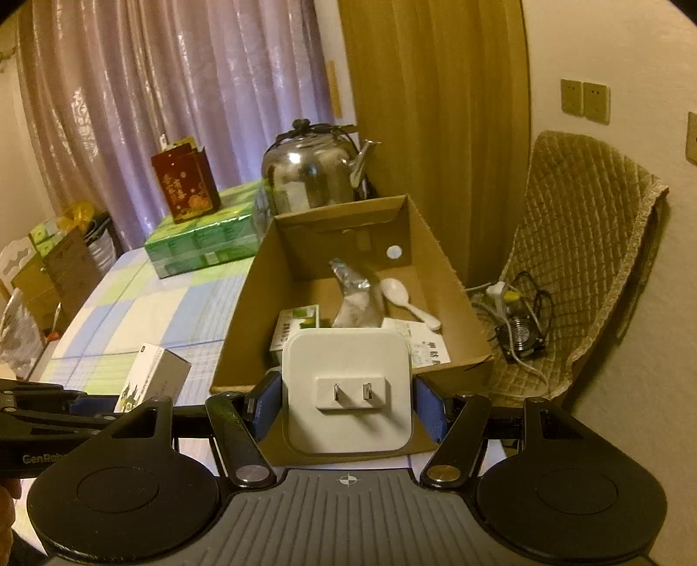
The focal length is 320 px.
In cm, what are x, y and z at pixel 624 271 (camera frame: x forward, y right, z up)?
(45.2, 52.3, 6.0)

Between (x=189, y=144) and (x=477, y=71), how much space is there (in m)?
0.712

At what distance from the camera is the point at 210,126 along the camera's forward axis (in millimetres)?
1356

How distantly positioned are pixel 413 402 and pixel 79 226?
1824 millimetres

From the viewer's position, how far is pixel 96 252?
4.331 ft

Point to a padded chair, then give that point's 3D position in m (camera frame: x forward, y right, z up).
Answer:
(584,261), at (0.572, 0.517, 0.091)

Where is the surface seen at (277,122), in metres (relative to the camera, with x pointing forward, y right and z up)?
(1.391, -0.331, 0.867)

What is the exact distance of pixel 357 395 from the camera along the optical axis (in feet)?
0.425

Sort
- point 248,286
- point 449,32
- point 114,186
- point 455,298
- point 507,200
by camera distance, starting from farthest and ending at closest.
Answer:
1. point 114,186
2. point 507,200
3. point 449,32
4. point 248,286
5. point 455,298

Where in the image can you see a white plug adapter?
[346,392]

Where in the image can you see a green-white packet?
[296,327]

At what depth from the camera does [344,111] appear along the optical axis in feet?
3.015

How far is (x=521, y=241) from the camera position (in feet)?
2.710

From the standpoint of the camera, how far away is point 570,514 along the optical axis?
3.7cm

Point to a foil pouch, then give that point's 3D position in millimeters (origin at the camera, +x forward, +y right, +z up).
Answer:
(355, 300), at (409, 12, 3)

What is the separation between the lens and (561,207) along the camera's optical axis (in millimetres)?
629

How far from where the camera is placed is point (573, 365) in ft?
2.005

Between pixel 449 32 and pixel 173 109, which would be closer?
pixel 449 32

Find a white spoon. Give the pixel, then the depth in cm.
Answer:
(405, 300), 46.8 cm

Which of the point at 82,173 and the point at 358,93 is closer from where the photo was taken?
the point at 358,93

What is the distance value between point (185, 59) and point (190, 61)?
2.8 cm

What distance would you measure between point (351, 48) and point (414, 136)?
27.6 cm
